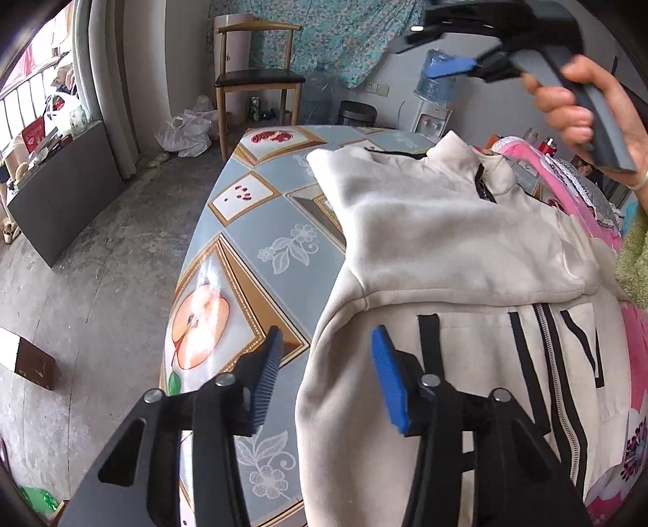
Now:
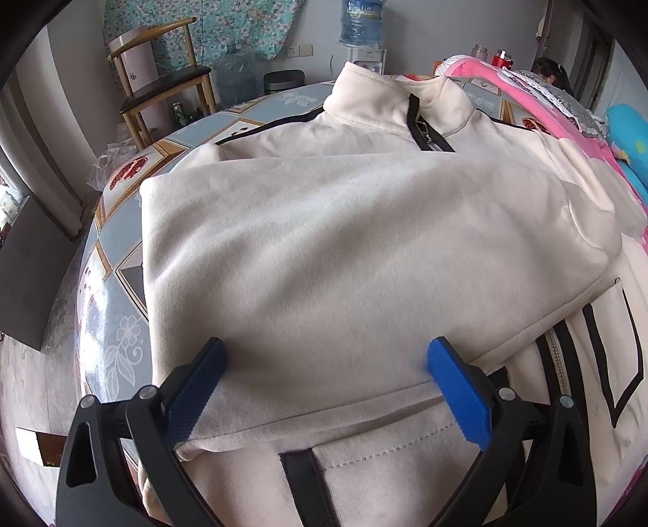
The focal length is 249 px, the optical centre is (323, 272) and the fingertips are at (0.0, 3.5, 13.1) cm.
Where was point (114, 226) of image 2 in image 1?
[273, 168]
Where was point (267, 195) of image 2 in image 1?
[406, 192]
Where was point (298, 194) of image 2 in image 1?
[424, 198]
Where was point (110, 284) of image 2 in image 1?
[279, 202]
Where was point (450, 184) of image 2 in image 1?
[496, 220]
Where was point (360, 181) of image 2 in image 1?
[454, 203]
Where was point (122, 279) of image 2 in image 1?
[294, 201]
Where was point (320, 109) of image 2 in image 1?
[424, 154]
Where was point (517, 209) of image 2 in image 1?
[529, 245]
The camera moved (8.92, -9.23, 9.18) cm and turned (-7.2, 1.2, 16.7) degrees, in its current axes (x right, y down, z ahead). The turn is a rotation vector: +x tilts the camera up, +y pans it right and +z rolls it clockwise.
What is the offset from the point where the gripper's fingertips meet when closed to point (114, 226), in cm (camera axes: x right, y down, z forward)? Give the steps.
Match in image 1: (273, 168)
Lens distortion: too large to triangulate
Depth by eye ≈ 16.5 cm
Right of the camera ≈ -19.2 cm
Down from the camera ≈ -4.2 cm
From the fingertips = (right, down, depth) - fingertips = (-19.2, -4.2, 16.5) - (0.0, 3.5, 13.1) = (-19.2, -7.7, 3.4) cm
Would closing now pinch that exact spot? no
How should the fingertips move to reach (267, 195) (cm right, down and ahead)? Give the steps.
Match in image 1: (406, 192)
Lens distortion: too large to triangulate
Depth by eye ≈ 14.8 cm
Right of the camera ≈ -3.5 cm
Down from the camera ≈ -4.8 cm
From the fingertips = (right, down, depth) - fingertips = (-3.5, -4.8, 14.8) - (0.0, 3.5, 13.1) = (-3.5, -8.3, 1.7) cm
Would closing now pinch that exact spot? no
